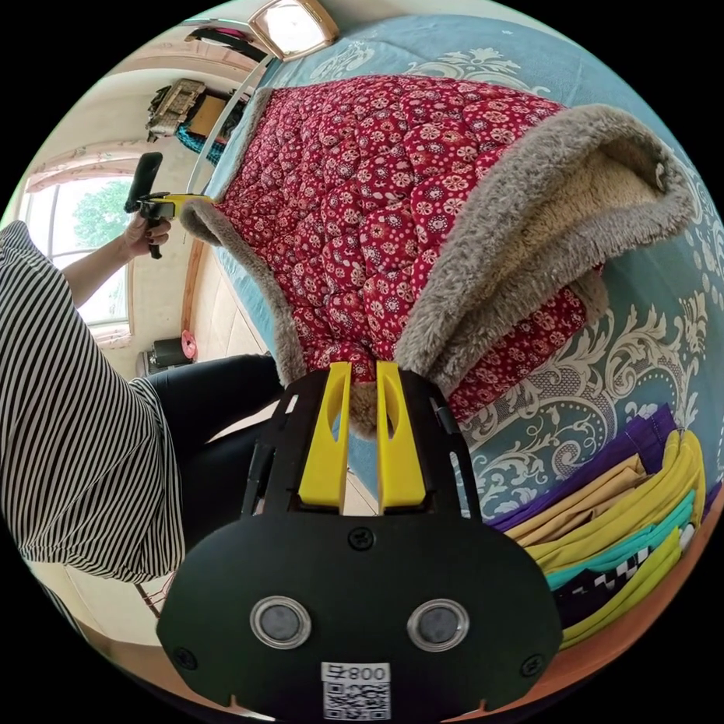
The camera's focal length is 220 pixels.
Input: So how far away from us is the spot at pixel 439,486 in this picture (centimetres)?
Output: It's roughly 6.1 centimetres from the lens.
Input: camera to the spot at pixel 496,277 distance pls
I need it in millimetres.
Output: That's 103 millimetres.
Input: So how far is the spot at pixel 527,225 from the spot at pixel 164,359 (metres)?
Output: It's about 3.979 metres.
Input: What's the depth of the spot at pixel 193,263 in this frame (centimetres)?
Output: Roughly 237.5 centimetres from the viewpoint.
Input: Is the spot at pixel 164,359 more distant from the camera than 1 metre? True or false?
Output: True
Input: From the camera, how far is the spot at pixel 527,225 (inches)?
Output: Roughly 3.2 inches.
